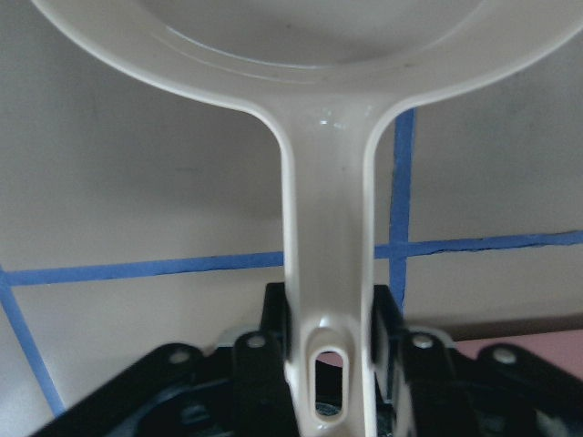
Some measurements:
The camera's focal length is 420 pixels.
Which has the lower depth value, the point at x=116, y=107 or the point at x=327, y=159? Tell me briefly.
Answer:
the point at x=327, y=159
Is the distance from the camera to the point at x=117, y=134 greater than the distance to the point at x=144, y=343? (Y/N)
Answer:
N.
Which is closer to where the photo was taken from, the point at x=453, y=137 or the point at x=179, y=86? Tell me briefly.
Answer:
The point at x=179, y=86 is nearer.
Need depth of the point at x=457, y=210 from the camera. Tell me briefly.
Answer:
I'd estimate 23.2 cm.
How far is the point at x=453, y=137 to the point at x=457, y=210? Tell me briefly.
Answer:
The distance is about 4.1 cm.
